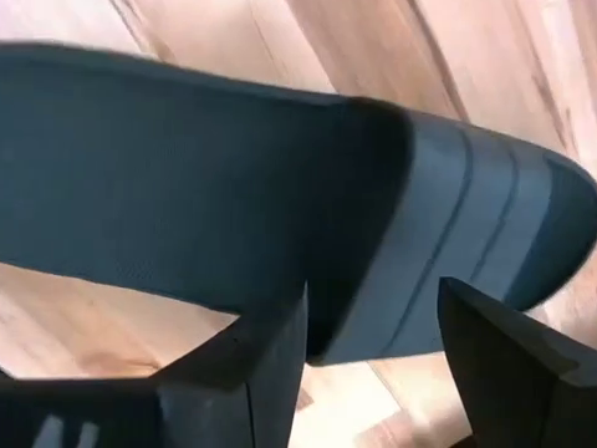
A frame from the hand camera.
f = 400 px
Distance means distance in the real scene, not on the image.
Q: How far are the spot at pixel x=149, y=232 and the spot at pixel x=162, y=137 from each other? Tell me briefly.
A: Best guess: 3.8 centimeters.
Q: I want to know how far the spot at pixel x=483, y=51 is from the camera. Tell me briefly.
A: It's about 15.8 centimeters away.
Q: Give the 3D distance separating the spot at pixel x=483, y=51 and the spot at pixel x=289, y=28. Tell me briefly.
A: approx 7.9 centimeters
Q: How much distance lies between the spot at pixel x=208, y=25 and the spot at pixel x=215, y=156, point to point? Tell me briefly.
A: Estimated: 4.6 centimeters.
